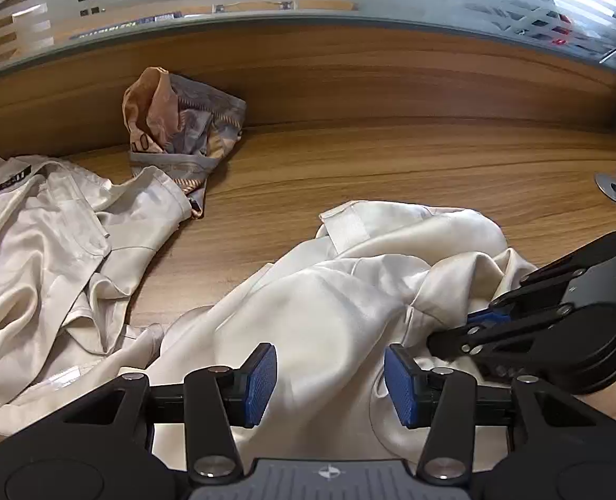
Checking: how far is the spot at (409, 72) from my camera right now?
It's roughly 44.1 cm from the lens.
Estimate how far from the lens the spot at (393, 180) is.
The camera is 42.0 cm from the spot at (393, 180).
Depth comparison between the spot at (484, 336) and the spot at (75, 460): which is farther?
The spot at (484, 336) is more distant.
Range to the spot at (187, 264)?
The depth is 33.6 cm.
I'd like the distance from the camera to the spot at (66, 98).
Approximately 35.7 cm.
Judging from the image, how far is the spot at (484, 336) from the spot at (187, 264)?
Estimated: 24.9 cm.
